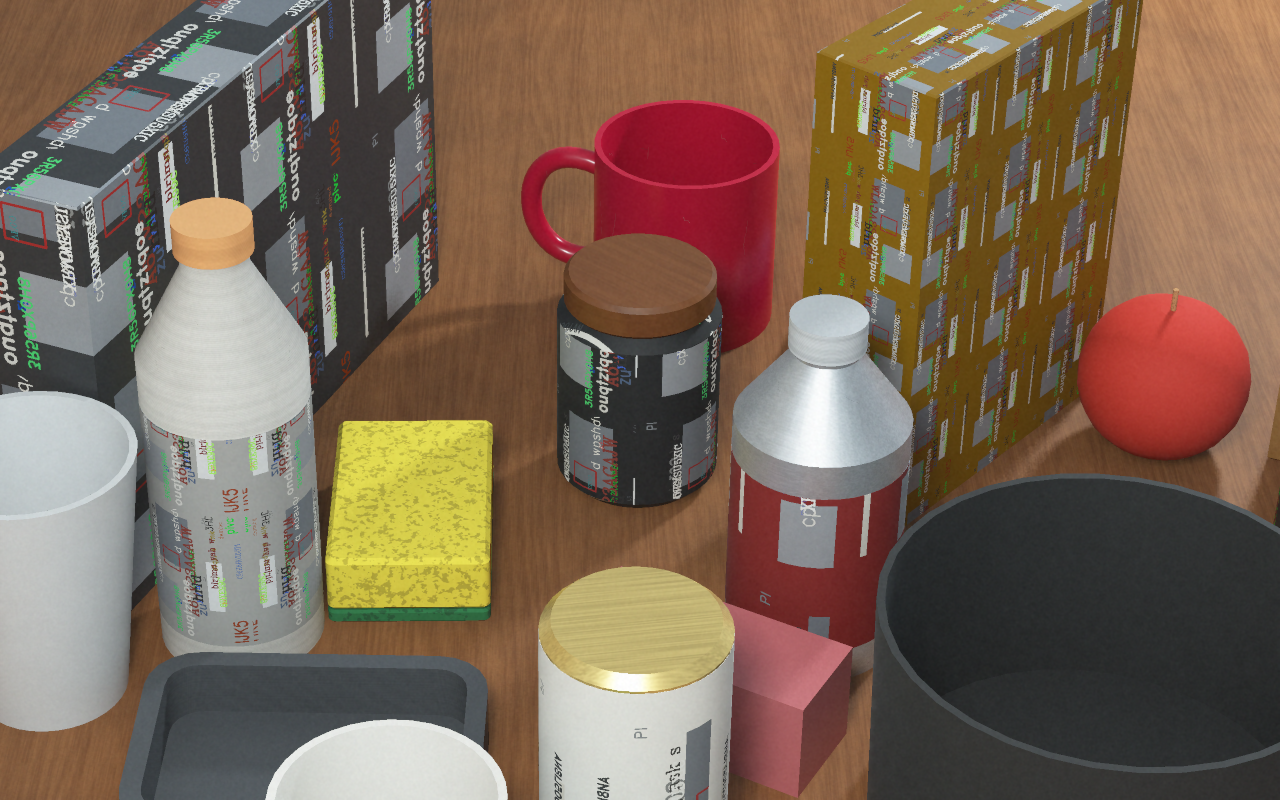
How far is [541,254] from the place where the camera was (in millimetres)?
1365

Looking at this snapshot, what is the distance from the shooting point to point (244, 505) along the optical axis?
104.8 centimetres

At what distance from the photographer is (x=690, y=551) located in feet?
3.825

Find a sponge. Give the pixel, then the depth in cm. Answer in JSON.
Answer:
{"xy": [411, 522], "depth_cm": 112.7}

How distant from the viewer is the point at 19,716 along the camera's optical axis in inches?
41.73

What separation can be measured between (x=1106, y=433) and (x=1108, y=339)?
42mm

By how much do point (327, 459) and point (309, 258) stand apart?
3.49 inches

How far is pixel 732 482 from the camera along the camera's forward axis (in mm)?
1076

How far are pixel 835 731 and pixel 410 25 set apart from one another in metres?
0.390

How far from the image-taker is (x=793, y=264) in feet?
4.465

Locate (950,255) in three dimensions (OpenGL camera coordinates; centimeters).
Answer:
(12.5, 5.8, -112.1)

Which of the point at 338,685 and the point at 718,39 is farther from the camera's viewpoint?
the point at 718,39

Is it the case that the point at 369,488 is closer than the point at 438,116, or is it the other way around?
the point at 369,488

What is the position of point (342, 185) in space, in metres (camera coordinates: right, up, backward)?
(-0.130, 0.094, -1.217)

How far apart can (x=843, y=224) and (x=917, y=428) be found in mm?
94

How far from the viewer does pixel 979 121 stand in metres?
1.098

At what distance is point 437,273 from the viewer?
1.337 m

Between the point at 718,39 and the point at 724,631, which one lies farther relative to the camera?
the point at 718,39
